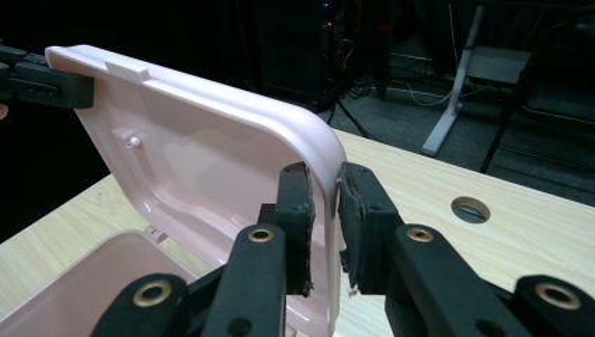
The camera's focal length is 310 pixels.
1. Estimate how far from the lens the spot at <326, 28> is.
159cm or so.
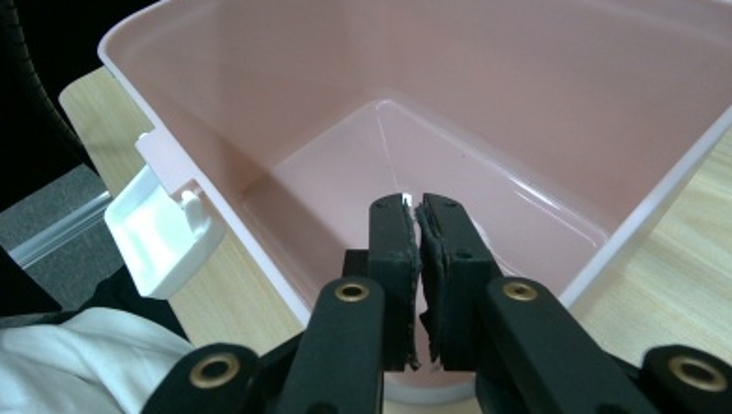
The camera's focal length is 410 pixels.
2. Estimate how far from the lens the spot at <124, 240> is.
14cm or so.
